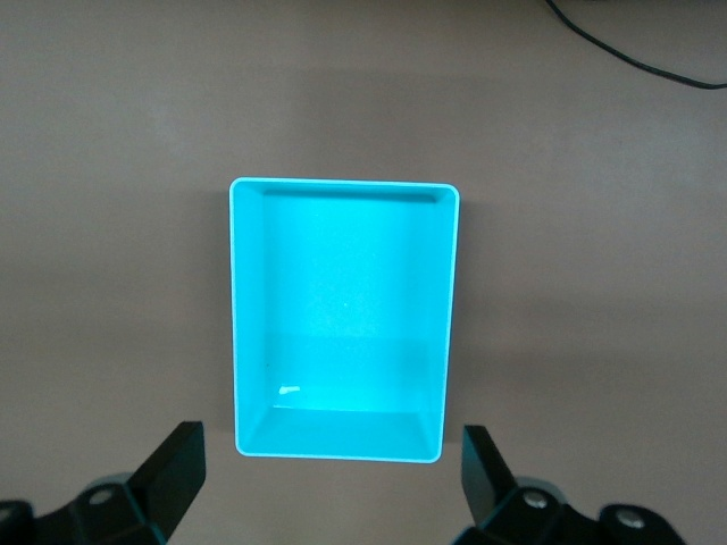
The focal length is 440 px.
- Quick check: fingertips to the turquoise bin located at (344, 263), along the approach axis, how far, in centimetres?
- Around 41.3 cm to go.
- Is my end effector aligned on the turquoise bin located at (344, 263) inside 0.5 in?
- no
